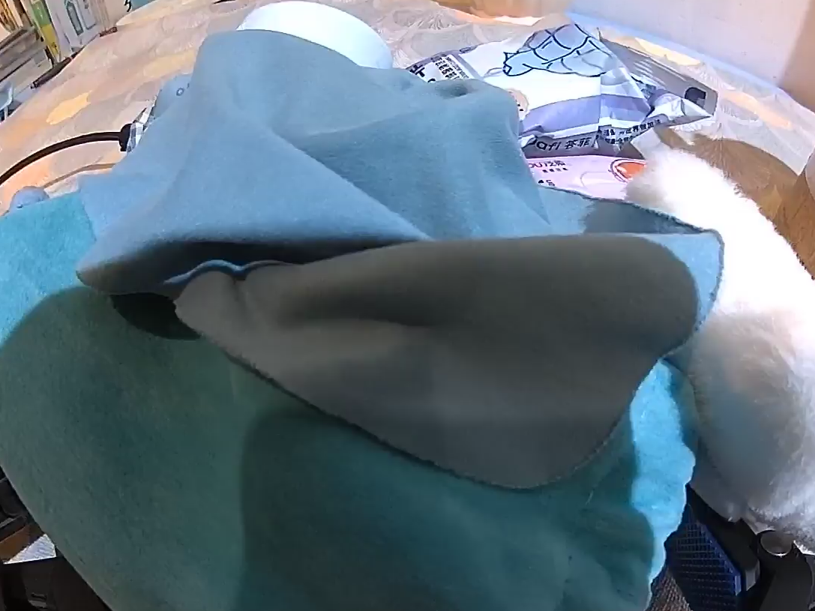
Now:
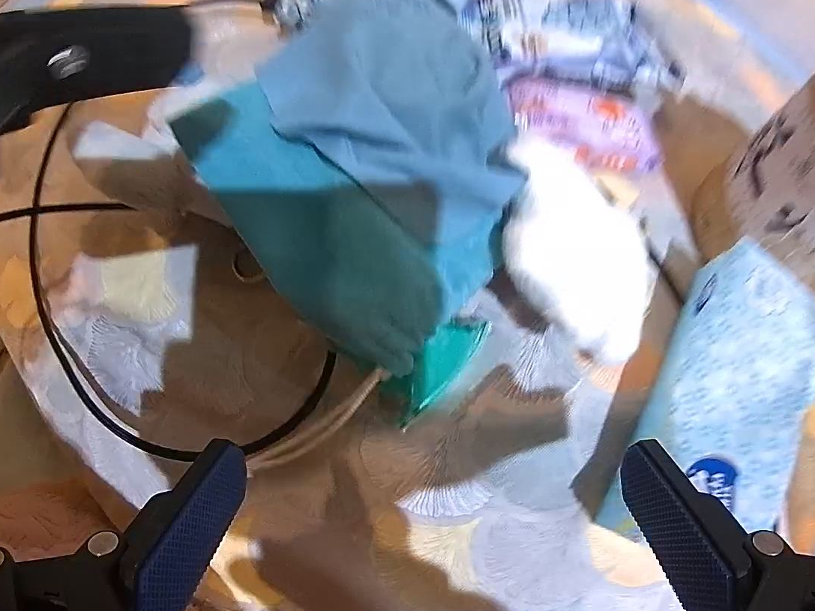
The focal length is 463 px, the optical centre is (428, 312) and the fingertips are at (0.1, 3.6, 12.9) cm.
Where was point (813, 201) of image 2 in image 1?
out of view
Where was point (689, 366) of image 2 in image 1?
out of view
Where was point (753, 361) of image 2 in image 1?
out of view
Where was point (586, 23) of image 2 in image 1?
[567, 60]
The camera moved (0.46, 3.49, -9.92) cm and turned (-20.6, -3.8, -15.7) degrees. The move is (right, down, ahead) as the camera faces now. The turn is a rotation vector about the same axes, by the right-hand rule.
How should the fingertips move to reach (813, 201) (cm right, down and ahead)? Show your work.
Match in image 1: out of view, so can't triangulate
Estimated depth ≈ 13.5 cm
Right of the camera ≈ 15.6 cm
Down from the camera ≈ -4.5 cm
From the fingertips = (right, down, depth) - fingertips = (15.6, -4.5, 13.5) - (0.1, 3.6, 12.9) = (15.5, -8.1, 0.6) cm
Is that point where the fingertips would close? no
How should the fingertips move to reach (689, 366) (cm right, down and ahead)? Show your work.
Match in image 1: out of view, so can't triangulate
Estimated depth ≈ 16.3 cm
Right of the camera ≈ 10.4 cm
Down from the camera ≈ 2.2 cm
From the fingertips = (right, down, depth) - fingertips = (10.4, 2.2, 16.3) - (0.1, 3.6, 12.9) = (10.3, -1.4, 3.4) cm
Is that point where the fingertips would close? no
